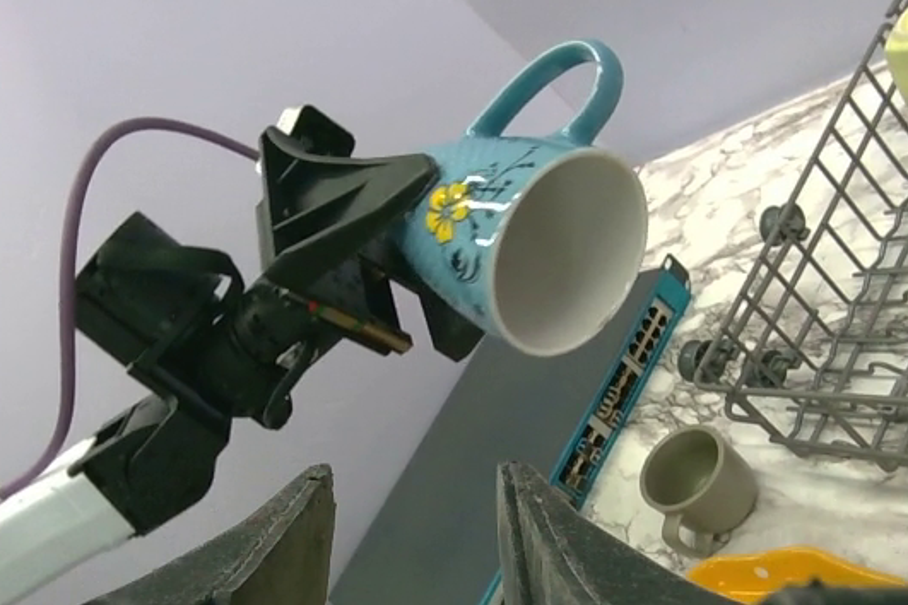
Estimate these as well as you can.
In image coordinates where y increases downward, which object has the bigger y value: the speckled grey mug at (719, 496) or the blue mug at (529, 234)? the speckled grey mug
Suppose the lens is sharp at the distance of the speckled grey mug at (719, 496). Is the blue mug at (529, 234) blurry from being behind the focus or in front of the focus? in front of the focus
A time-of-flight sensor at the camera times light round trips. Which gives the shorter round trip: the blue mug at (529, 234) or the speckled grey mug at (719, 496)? the blue mug
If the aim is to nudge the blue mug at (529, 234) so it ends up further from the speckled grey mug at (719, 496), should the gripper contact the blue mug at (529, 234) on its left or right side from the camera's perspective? right
